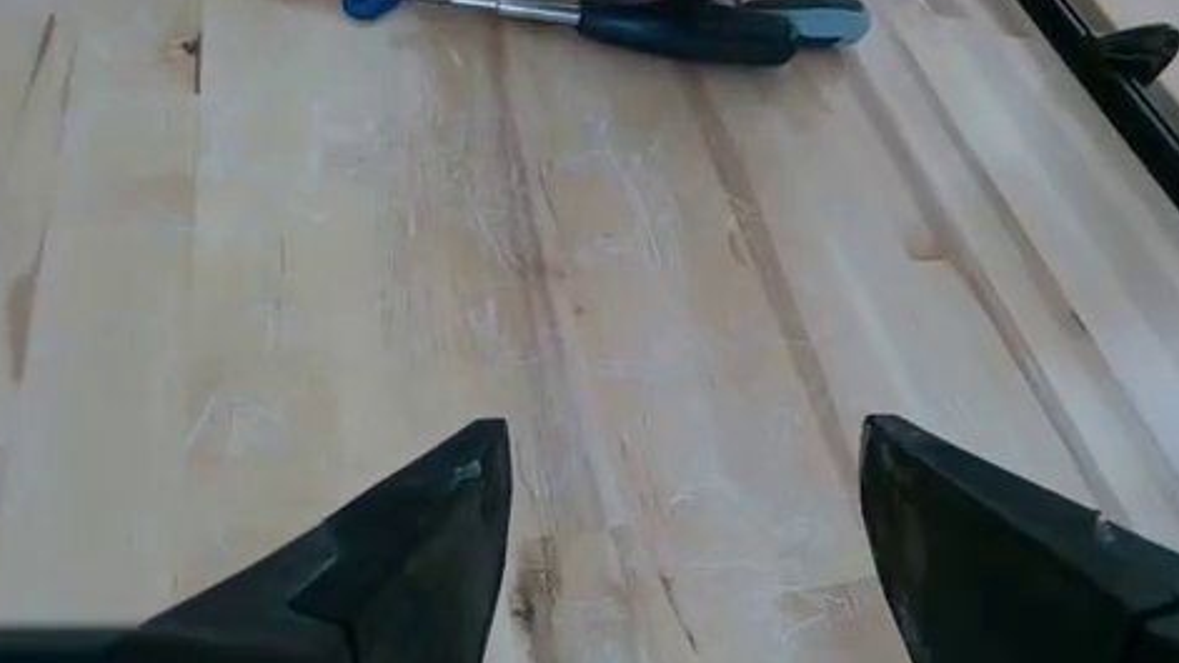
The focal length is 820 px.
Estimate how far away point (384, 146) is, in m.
0.331
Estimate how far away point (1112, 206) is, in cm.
47.2
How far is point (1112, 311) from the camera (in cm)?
41.4
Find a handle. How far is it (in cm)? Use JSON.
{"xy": [714, 36], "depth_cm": 40.7}
